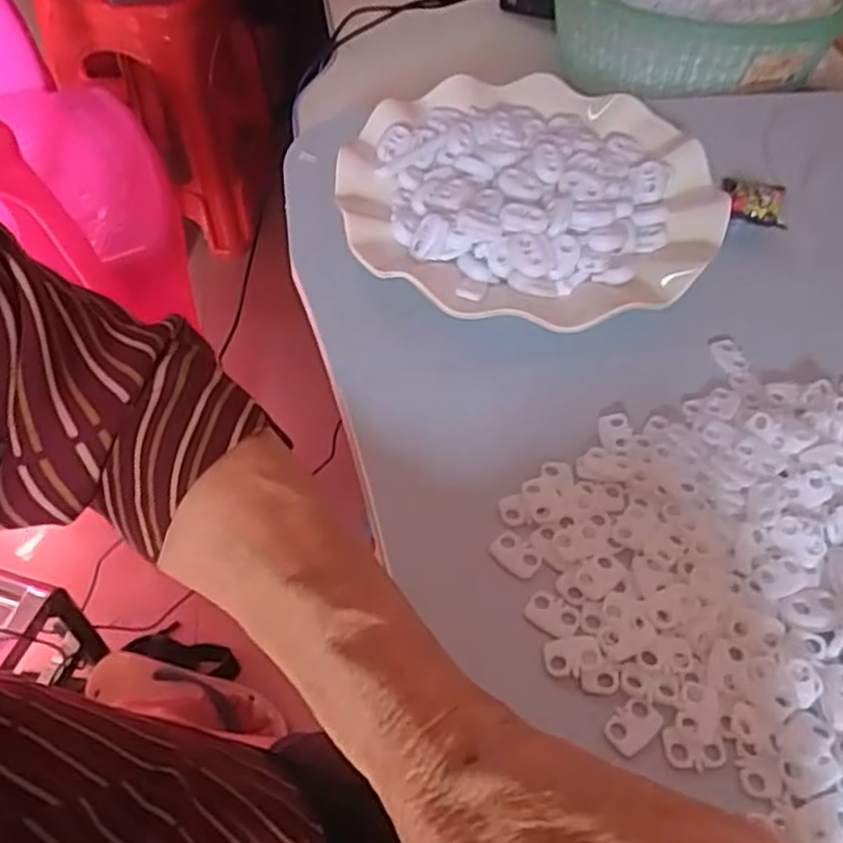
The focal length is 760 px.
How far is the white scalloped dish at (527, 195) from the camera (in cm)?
36.3
